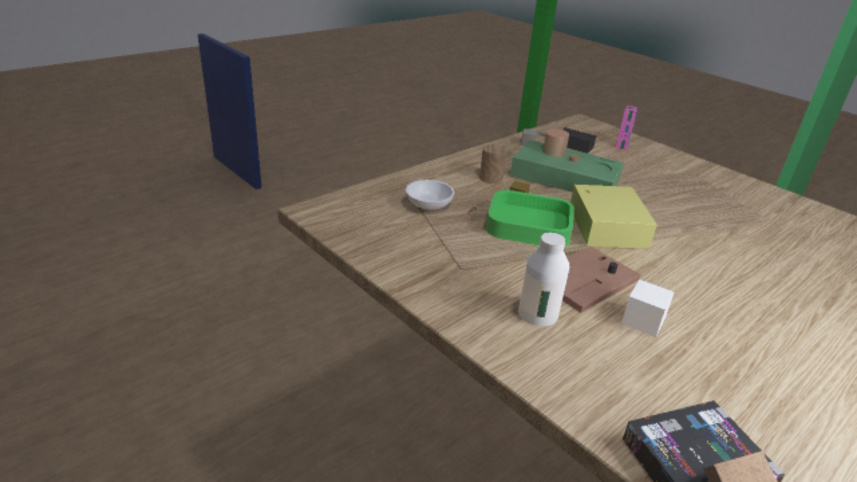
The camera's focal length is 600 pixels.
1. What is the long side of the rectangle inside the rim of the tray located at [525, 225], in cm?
12.3
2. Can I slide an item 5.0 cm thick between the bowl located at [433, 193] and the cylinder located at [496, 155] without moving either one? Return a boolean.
True
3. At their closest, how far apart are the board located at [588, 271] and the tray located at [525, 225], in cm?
2.8
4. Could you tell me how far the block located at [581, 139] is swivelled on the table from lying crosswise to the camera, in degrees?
32
